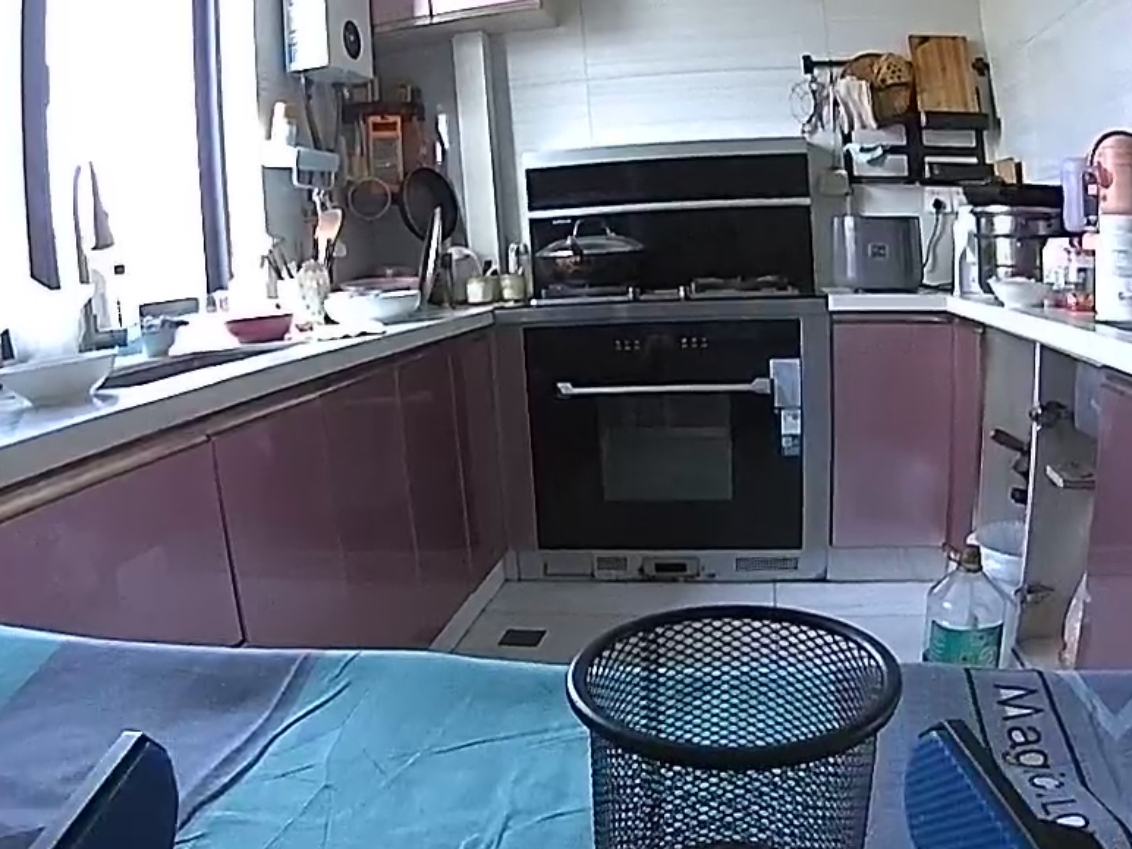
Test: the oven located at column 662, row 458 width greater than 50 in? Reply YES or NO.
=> NO.
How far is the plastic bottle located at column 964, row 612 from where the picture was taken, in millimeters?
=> Roughly 1654 mm from the viewpoint.
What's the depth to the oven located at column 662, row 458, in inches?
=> The depth is 97.0 in.
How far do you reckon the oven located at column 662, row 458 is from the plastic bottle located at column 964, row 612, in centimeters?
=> 101.5 cm
